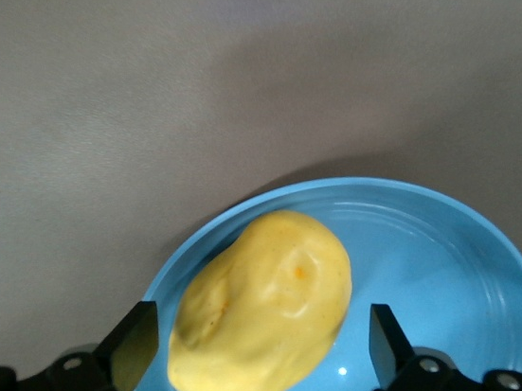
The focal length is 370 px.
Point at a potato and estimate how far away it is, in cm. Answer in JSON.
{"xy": [265, 305], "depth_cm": 13.9}
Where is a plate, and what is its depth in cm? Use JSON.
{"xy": [441, 262], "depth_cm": 18.1}
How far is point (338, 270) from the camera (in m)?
0.15
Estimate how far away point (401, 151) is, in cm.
17.6
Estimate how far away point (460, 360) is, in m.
0.19
